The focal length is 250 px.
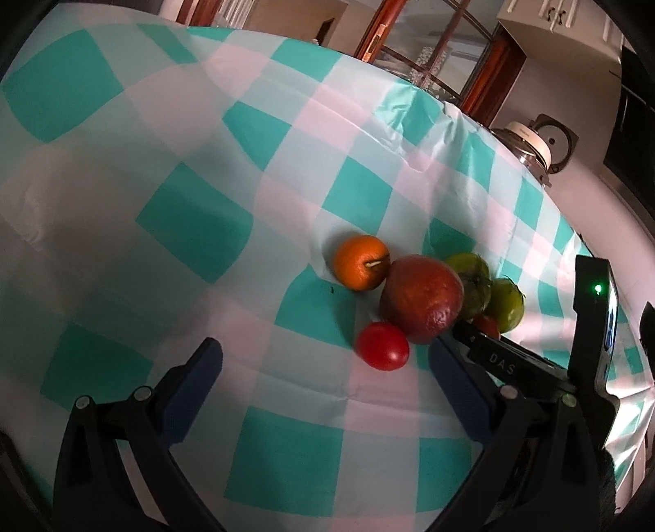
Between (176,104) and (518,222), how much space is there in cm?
36.2

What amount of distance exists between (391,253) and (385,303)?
0.078m

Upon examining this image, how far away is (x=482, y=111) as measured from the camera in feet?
3.414

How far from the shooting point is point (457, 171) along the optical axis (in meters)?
0.222

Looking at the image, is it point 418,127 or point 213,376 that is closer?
point 213,376

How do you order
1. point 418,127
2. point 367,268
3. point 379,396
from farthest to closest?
point 418,127 → point 367,268 → point 379,396

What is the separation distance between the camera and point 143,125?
0.086 m

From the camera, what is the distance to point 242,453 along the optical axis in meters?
0.096

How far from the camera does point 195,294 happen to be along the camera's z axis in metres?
0.117

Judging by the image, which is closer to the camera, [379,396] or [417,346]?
[379,396]

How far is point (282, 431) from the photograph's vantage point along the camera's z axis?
0.371ft

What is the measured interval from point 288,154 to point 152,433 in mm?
209

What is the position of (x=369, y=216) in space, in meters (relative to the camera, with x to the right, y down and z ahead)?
(0.040, -0.048, 0.224)

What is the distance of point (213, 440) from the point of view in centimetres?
9.5

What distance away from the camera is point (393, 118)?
0.208 metres

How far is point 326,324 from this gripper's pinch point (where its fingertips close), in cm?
4.5

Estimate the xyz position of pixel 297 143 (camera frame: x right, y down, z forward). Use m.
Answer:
(-0.024, -0.110, 0.199)

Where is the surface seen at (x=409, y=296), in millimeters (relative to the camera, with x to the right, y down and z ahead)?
(53, 17, 153)

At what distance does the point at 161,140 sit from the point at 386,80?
203 millimetres

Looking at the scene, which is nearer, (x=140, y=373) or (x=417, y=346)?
(x=140, y=373)

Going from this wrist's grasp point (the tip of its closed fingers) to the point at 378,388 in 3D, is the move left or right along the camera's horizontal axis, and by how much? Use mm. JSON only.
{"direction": "right", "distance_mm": 35}

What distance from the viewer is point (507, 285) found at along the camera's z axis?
0.726 feet

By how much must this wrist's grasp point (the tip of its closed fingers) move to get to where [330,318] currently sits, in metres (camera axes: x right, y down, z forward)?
(0.003, 0.000, 0.050)

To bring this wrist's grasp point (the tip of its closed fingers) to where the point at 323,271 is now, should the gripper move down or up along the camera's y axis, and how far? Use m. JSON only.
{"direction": "up", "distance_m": 0.033}

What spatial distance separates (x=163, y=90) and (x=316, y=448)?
0.724 feet

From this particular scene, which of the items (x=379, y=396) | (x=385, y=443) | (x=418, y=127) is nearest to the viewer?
(x=385, y=443)

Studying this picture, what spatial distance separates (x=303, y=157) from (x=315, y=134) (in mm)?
26
